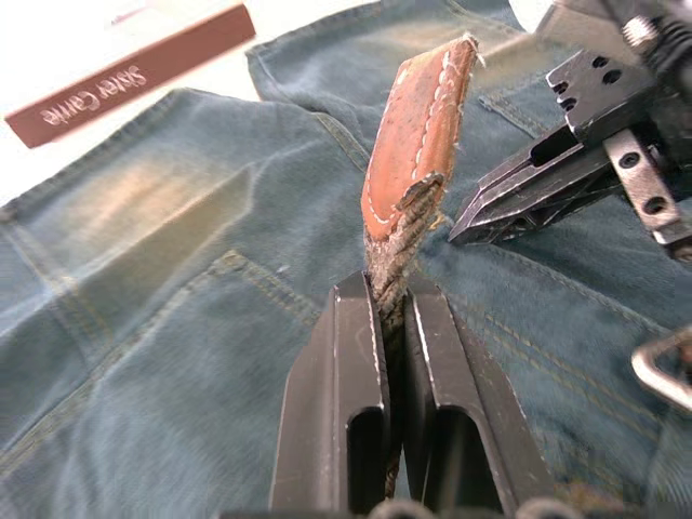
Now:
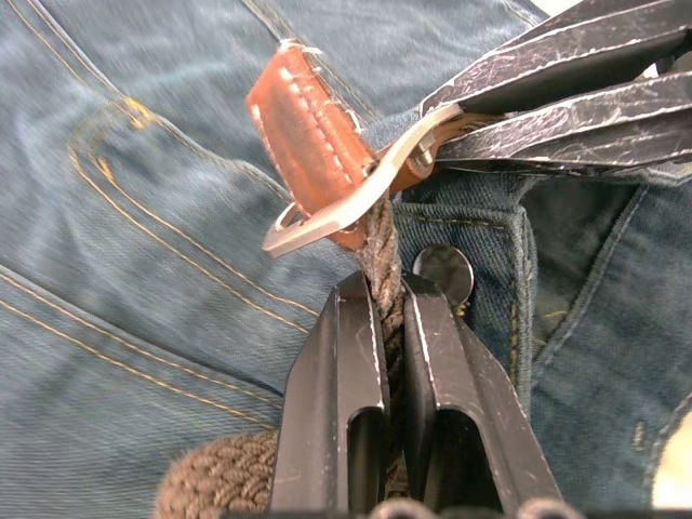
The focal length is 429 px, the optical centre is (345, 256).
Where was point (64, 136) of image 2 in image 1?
hidden
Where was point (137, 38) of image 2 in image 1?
hidden
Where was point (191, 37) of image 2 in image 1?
hidden
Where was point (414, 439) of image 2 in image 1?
on the gripper
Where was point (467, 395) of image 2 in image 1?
on the gripper
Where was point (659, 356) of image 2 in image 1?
out of view
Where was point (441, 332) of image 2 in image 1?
on the gripper
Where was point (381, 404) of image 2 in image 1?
on the gripper
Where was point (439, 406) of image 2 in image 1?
on the gripper
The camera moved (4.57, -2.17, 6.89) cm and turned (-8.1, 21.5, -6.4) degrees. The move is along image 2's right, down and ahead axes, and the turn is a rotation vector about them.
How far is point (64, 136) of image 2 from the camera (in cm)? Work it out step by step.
In image 1: hidden, so can't triangulate
Depth by eye ≈ 15.0 cm
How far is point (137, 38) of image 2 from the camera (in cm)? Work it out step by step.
In image 1: hidden, so can't triangulate
Depth by eye ≈ 19.0 cm
